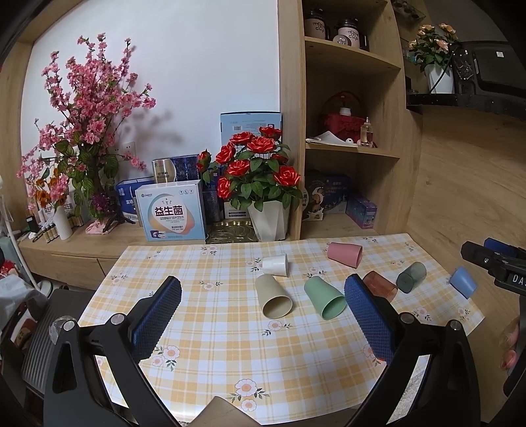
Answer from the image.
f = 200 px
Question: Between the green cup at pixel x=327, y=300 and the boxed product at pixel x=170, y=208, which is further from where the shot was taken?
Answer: the boxed product

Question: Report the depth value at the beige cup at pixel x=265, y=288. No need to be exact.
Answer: 45 centimeters

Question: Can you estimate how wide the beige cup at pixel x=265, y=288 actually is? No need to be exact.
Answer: 6 centimeters

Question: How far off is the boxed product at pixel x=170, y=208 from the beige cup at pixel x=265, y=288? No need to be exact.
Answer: 51 centimeters

